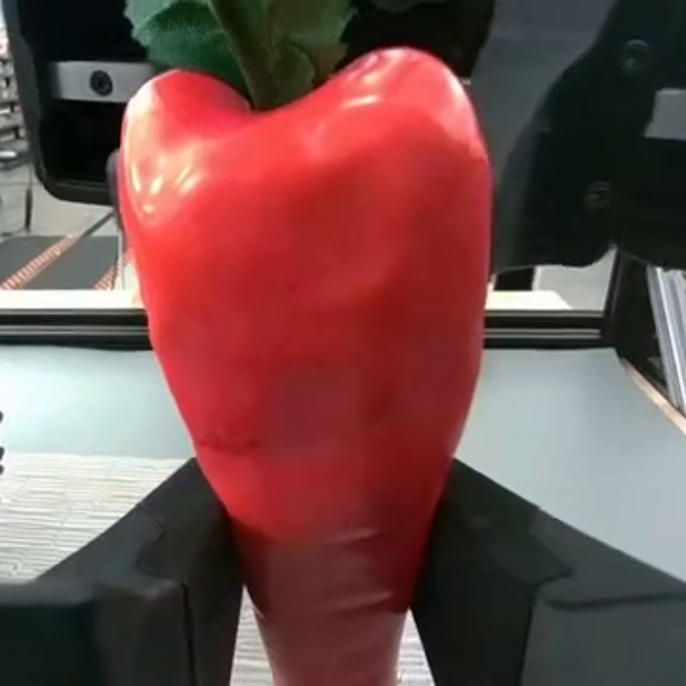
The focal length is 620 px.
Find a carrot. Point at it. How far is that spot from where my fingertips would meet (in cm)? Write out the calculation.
Where the fingertips would meet: at (320, 456), depth ≈ 11.0 cm
Carrot: at (305, 324), depth ≈ 6.0 cm
Ahead = object depth - fingertip depth = 6.0 - 11.0 = -5.0 cm
Right of the fingertips ≈ -0.6 cm
Down from the fingertips ≈ -2.1 cm
Distance = √(ahead² + right² + down²) = √((-5.0)² + (-0.6)² + (-2.1)²) = 5.5 cm
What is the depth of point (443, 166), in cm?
5.7
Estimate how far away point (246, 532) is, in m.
0.08
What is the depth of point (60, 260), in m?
3.43
